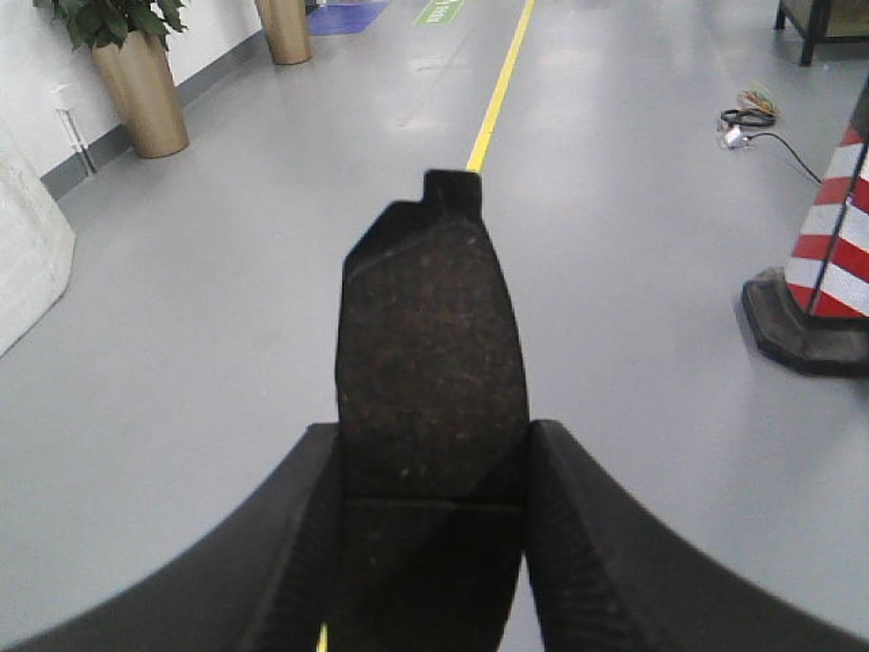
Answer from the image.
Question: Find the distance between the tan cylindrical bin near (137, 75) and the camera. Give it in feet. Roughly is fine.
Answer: 9 feet

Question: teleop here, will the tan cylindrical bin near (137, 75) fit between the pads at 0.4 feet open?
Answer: No

